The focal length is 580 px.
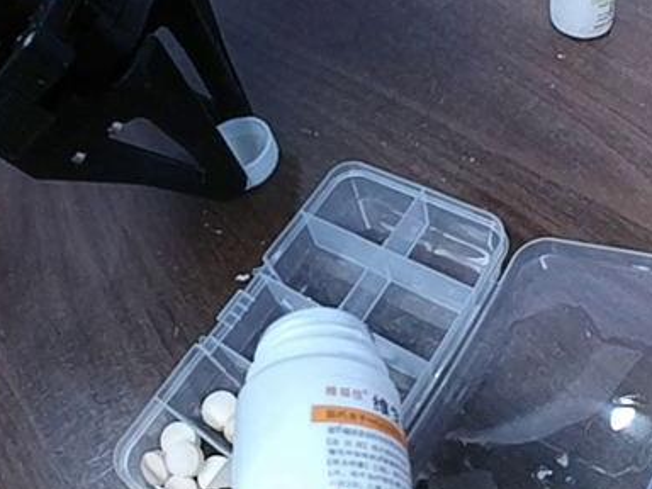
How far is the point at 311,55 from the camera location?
26.1 centimetres

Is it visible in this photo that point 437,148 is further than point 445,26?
No

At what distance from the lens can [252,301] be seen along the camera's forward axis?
0.584 ft

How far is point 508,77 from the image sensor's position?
22.6 cm

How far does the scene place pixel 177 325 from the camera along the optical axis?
0.645ft

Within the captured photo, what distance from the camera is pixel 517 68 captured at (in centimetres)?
22.7

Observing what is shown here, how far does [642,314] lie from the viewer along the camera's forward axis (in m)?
0.159

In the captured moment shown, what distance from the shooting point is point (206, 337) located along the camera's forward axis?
17.8 centimetres

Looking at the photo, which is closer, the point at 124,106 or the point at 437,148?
the point at 124,106

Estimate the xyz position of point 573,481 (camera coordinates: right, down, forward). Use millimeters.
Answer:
(67, 66, 139)

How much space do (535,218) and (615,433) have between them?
77 millimetres

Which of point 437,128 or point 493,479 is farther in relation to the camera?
point 437,128

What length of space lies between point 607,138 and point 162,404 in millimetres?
182

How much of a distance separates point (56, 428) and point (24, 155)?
0.315 ft

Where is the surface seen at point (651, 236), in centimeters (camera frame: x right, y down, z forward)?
(10.9, -0.1, 17.2)

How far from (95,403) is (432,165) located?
0.149 m

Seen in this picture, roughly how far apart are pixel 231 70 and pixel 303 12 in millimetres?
90

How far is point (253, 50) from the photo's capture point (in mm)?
274

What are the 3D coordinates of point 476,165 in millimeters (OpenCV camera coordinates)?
(55, -28, 205)

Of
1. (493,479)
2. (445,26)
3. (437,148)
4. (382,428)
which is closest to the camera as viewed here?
(382,428)

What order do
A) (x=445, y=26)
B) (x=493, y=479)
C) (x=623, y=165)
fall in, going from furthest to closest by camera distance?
(x=445, y=26), (x=623, y=165), (x=493, y=479)

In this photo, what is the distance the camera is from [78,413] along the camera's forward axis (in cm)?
18.5

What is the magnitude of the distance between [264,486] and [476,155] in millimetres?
157
